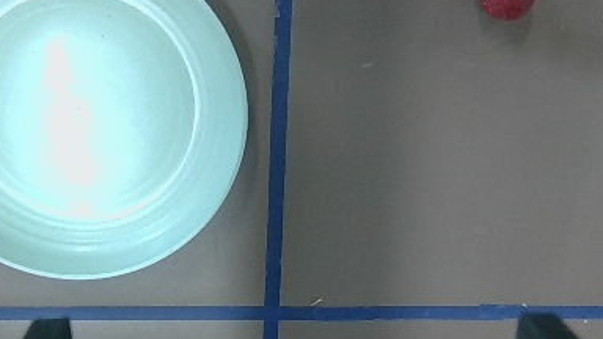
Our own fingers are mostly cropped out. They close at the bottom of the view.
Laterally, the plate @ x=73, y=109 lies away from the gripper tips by 11.5 centimeters to the left.
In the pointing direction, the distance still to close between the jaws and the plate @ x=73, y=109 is 27.1 centimeters.
